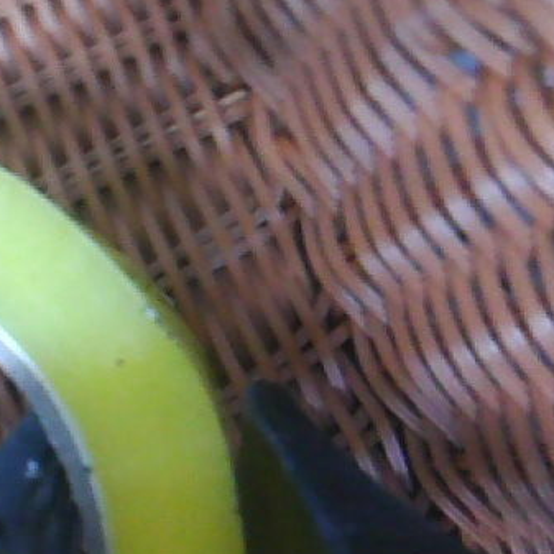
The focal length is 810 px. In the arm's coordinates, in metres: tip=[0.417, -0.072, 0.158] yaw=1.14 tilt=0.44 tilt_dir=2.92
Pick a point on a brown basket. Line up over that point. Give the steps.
Brown basket: at (373, 122)
Going straight down, the gripper lands at: (157, 483)
Error right in the picture ≈ 0.030 m
Error up in the picture ≈ 0.054 m
Picture right, in the arm's axes = (cos(yaw), sin(yaw)) = (cos(1.14), sin(1.14)) = (0.418, 0.909)
Picture up, in the arm's axes = (-sin(yaw), cos(yaw)) = (-0.909, 0.418)
Move = error right × picture right + error up × picture up = 0.030 × (0.418, 0.909) + 0.054 × (-0.909, 0.418) = (-0.037, 0.050) m
Goal = tip + move = (0.417, -0.072) + (-0.037, 0.050) = (0.380, -0.022) m
Distance to move = √((-0.037)² + 0.050²) = 0.062 m
Already lined up (within 0.02 m)? 0.062 ≥ 0.02, so no
